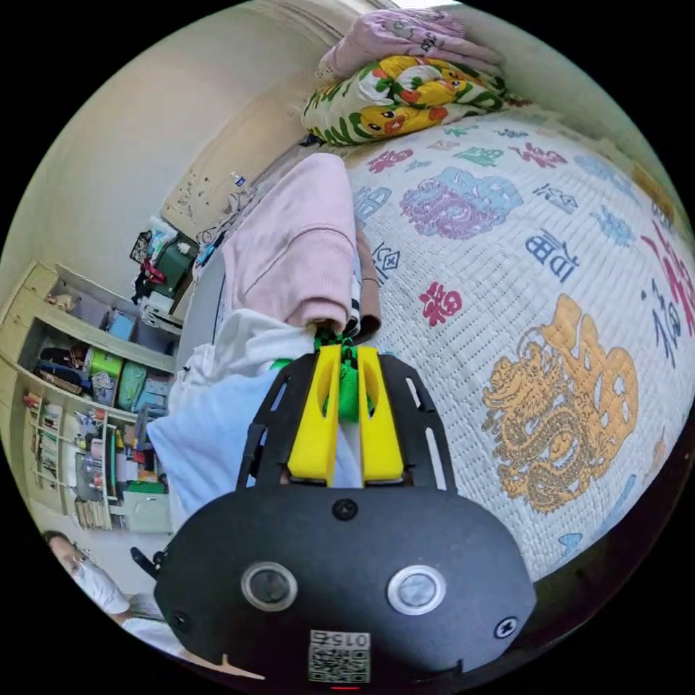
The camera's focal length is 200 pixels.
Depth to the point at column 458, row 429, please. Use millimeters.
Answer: Approx. 215mm
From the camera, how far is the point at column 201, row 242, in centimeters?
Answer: Approx. 150.9cm
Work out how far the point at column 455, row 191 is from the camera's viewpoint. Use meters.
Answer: Approx. 0.305m
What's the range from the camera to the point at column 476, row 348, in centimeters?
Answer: Approx. 22.8cm
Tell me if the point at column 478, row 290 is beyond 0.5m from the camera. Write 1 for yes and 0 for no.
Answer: 0
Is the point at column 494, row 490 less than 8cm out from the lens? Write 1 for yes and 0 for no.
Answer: 0
